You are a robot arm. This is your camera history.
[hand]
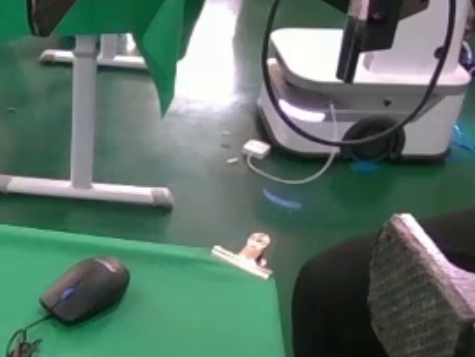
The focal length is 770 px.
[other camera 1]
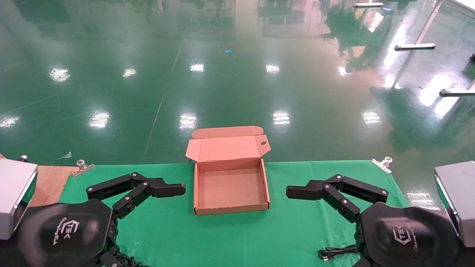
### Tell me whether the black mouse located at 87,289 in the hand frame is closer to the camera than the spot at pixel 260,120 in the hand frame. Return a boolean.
true

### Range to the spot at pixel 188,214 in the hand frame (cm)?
roughly 219 cm

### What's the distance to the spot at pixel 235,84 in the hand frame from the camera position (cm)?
roughly 295 cm

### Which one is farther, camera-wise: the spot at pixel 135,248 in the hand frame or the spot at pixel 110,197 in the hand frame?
the spot at pixel 110,197 in the hand frame

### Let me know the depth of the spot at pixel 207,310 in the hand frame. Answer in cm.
roughly 83 cm

